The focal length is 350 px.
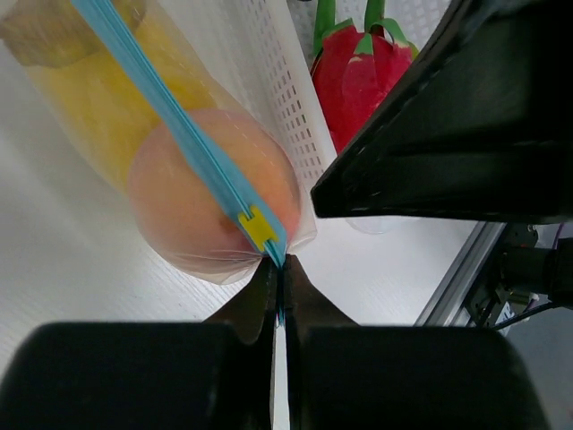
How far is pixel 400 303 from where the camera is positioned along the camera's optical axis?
0.41 m

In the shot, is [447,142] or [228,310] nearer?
[228,310]

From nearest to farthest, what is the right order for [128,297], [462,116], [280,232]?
[462,116] → [280,232] → [128,297]

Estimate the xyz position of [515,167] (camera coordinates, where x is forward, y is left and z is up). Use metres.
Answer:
(0.107, -0.071, 0.016)

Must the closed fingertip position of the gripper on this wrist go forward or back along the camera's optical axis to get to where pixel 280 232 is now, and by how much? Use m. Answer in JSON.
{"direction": "back", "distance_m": 0.019}

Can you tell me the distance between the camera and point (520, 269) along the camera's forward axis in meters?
0.47

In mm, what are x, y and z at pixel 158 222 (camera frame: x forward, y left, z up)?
(129, 48, -2)

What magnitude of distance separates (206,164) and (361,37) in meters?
0.21

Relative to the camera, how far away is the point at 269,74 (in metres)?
0.29

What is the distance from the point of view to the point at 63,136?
236mm

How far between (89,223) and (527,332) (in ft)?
2.08

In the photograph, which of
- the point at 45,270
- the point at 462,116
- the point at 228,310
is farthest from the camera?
the point at 45,270

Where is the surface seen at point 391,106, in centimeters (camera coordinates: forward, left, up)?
(11.2, -3.3, 3.6)

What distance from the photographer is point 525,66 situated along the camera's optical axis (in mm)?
96

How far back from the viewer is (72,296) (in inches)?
9.39

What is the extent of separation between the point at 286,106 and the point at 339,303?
202 mm

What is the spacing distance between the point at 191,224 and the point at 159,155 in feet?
0.09

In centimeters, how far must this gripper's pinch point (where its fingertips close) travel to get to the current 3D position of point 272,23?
15.0

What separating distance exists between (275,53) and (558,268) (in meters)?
0.43

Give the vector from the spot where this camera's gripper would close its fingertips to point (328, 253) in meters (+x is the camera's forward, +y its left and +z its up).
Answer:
(0.202, -0.042, -0.016)

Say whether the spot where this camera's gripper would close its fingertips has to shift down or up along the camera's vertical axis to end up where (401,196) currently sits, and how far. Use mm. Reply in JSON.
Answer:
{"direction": "up", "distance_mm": 27}

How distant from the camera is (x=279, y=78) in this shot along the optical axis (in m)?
0.26

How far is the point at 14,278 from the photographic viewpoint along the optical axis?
0.729 feet

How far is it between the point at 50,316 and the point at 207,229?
178 mm

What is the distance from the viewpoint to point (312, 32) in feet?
1.10

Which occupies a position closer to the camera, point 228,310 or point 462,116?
point 228,310

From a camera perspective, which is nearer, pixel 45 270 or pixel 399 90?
pixel 399 90
